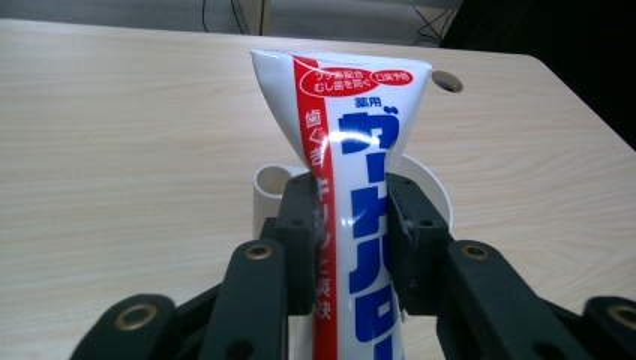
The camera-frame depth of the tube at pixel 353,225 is 87 millimeters.
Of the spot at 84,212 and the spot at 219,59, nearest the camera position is the spot at 84,212.
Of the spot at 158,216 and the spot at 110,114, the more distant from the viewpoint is the spot at 110,114.
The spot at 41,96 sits 296 millimeters from the camera.
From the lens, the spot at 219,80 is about 360 millimeters away.
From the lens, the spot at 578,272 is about 311 millimeters away.
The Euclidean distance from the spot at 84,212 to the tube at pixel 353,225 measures 242 millimeters.
